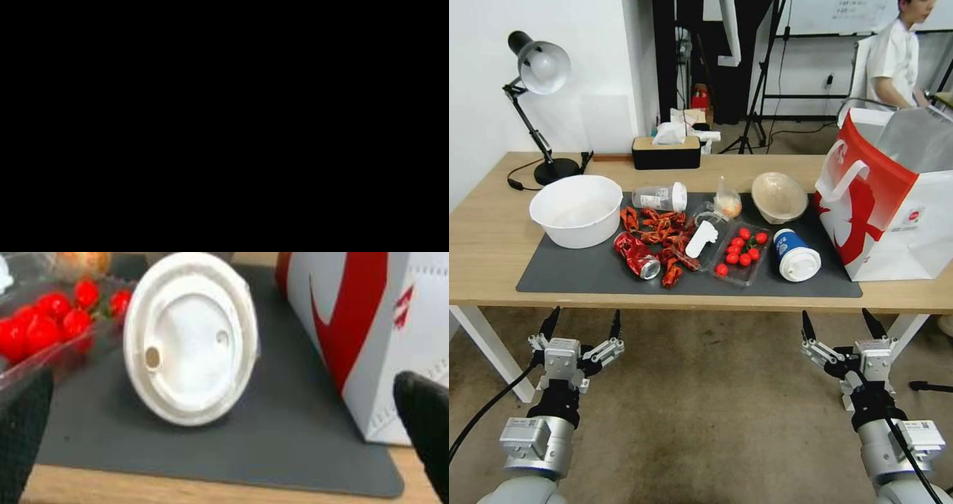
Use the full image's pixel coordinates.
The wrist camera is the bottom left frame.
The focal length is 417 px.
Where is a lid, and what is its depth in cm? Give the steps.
Position in the image: (190, 336)
Endpoints: (122, 338), (258, 338)
Span in the image = 258 - 122 = 136 px
Physical span ~ 9.6 cm
Distance = focal length * physical span / span in the image = 417 * 9.6 / 136 = 29.4 cm
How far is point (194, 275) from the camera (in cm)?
28.6
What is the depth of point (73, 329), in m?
0.349
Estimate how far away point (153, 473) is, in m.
0.266
